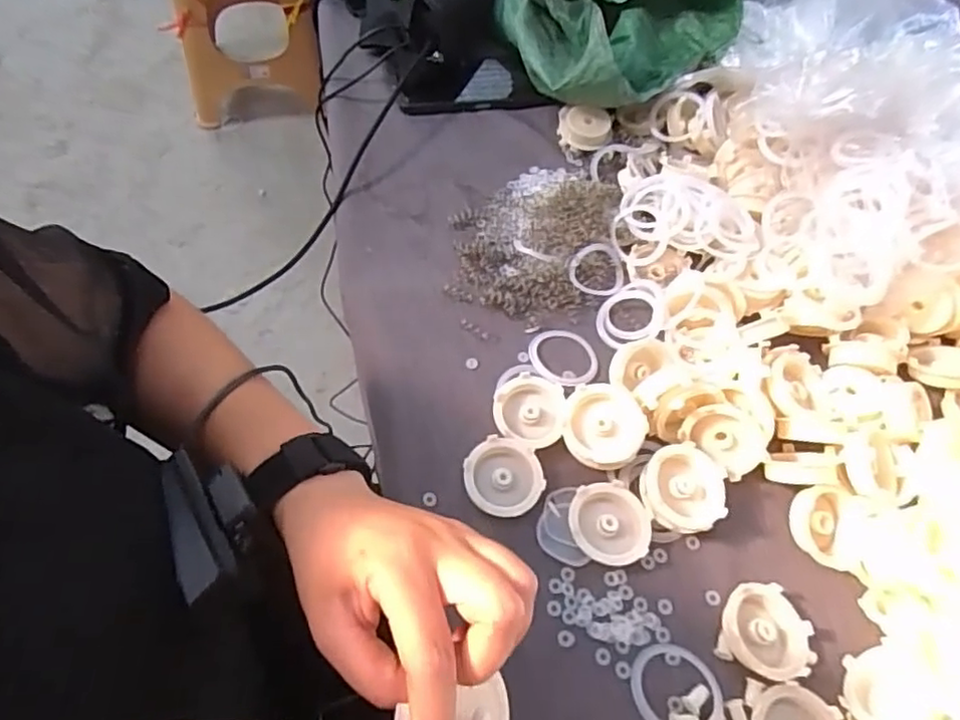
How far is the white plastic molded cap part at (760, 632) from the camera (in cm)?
40.0
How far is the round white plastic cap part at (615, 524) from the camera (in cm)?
43.1
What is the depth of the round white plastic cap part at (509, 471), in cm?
44.3
